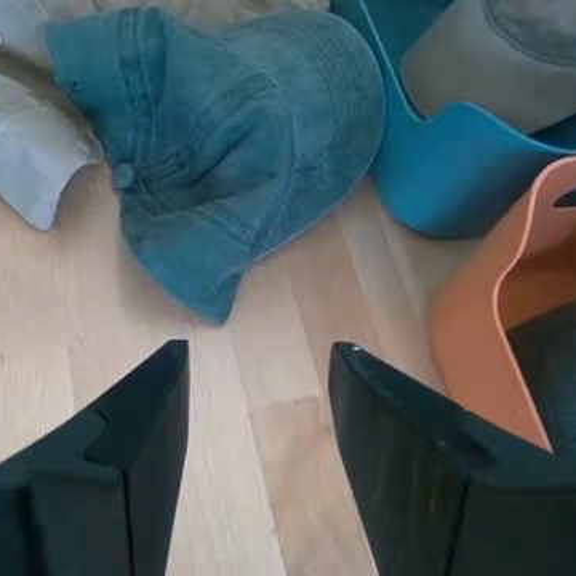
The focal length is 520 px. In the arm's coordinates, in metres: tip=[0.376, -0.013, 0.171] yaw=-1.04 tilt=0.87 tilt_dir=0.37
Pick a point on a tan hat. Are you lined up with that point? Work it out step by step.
Tan hat: at (535, 56)
Where the gripper would land, going straight down: (168, 488)
Error right in the image: about 0.232 m
Error up in the image: about 0.272 m
Image right, in the arm's axes = (cos(yaw), sin(yaw)) = (cos(-1.04), sin(-1.04)) = (0.506, -0.862)
Image up, in the arm's axes = (-sin(yaw), cos(yaw)) = (0.862, 0.506)
Move = error right * image right + error up * image up = 0.232 * (0.506, -0.862) + 0.272 * (0.862, 0.506) = (0.352, -0.062) m
New position = tip + move = (0.376, -0.013) + (0.352, -0.062) = (0.728, -0.075) m
Length of the move = sqrt(0.352^2 + (-0.062)^2) = 0.357 m
Lined up (within 0.02 m)? 0.357 >= 0.02, so no
